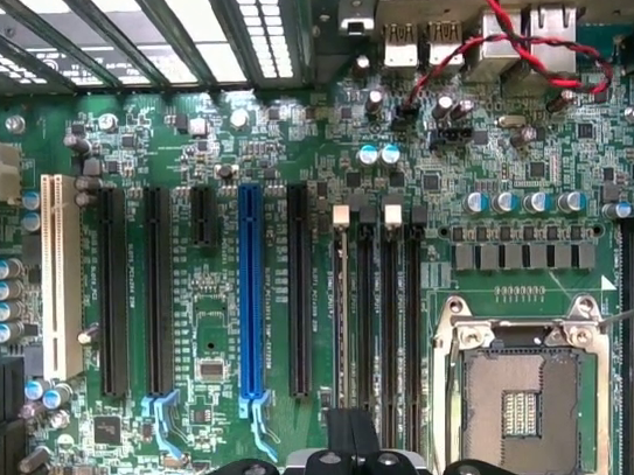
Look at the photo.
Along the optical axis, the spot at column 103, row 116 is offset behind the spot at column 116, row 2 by 6.9 centimetres.
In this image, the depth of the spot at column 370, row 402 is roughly 19.8 centimetres.
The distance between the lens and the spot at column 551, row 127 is 20.0 centimetres.
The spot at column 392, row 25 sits 18.4 centimetres from the camera.
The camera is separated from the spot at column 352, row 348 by 19.9 centimetres.
